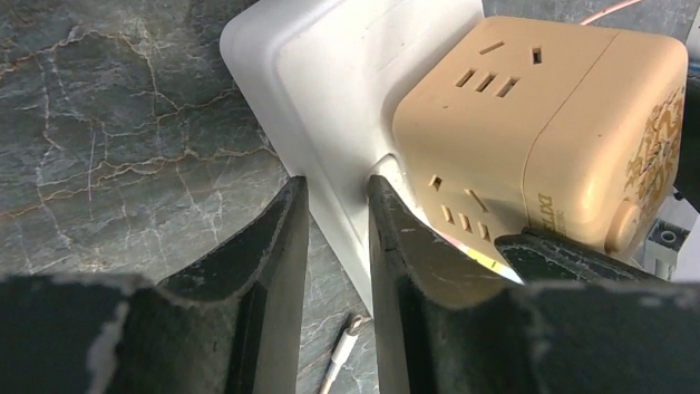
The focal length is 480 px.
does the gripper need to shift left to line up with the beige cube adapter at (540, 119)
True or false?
False
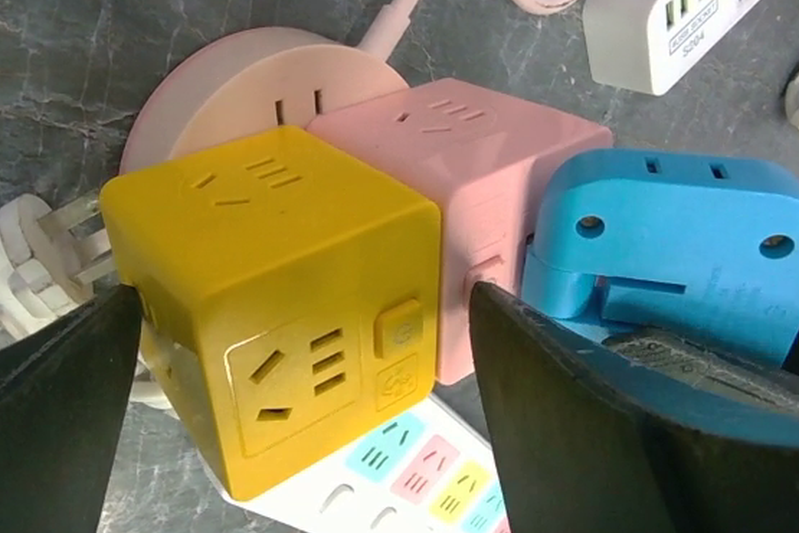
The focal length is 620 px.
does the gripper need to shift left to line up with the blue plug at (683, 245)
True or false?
False
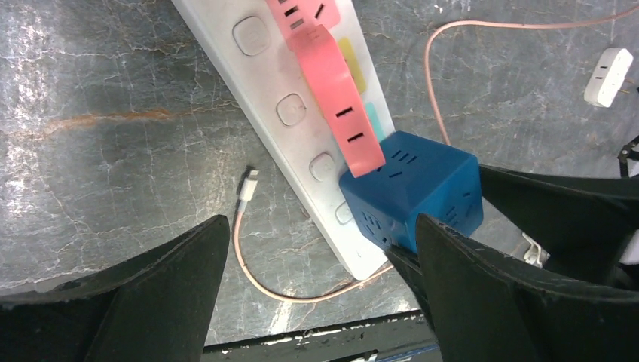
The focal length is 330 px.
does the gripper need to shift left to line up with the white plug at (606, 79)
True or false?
False
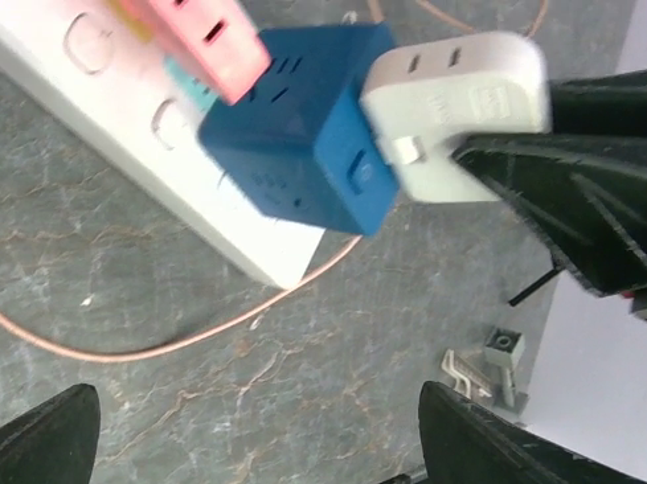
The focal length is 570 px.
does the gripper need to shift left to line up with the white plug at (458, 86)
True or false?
False
